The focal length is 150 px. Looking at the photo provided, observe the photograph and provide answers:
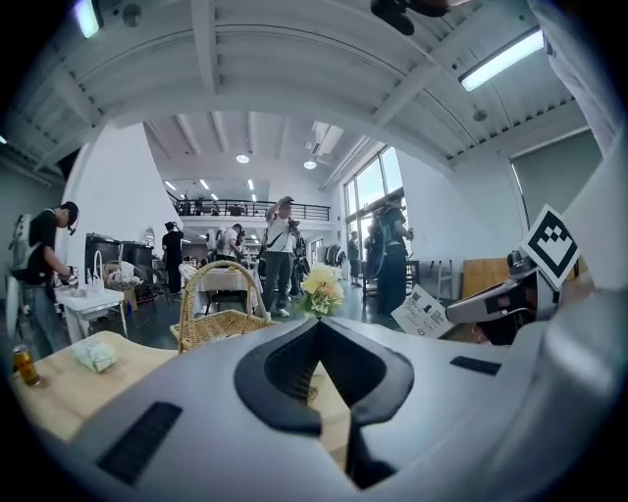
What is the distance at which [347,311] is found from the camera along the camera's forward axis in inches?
84.69

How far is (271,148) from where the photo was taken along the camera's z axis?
16.105 ft

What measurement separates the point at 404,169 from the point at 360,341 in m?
4.23

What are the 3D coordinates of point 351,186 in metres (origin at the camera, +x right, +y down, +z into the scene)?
(1.473, -2.492, 5.717)

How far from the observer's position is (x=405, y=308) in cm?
22.4

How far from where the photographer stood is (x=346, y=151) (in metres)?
4.61

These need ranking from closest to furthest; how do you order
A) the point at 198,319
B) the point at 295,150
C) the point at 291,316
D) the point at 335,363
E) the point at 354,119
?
the point at 335,363
the point at 198,319
the point at 354,119
the point at 291,316
the point at 295,150

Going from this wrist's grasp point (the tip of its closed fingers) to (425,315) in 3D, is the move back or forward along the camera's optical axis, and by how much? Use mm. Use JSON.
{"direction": "forward", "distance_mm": 81}

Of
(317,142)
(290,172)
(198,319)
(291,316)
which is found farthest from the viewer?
(290,172)

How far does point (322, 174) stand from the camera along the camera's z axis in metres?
6.26

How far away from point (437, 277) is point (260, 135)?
20.889 feet

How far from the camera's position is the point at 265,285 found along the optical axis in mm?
1810

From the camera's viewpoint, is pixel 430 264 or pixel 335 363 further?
pixel 430 264

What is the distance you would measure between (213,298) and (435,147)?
12.944ft

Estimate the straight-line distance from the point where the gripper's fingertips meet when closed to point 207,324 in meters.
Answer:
0.30

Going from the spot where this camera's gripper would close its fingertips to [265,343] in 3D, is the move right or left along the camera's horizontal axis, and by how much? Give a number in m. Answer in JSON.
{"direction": "left", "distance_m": 0.032}

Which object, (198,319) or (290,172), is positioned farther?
(290,172)

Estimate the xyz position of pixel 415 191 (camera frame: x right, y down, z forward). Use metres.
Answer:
(2.267, -1.273, 2.879)

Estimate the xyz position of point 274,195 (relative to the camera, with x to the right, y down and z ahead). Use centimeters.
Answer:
(-168.7, -212.1, 572.6)

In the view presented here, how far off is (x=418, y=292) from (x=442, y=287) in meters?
3.02

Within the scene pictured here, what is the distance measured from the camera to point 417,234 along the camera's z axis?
9.445 ft

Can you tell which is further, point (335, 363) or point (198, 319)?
point (198, 319)

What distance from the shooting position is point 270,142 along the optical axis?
4.61 m

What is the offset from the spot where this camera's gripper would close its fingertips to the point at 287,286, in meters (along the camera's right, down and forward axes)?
(-0.406, 0.493, 1.884)

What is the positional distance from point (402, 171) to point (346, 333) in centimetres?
425.2

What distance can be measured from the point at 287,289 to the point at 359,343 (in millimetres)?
2052

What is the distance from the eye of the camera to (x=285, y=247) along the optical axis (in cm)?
192.0
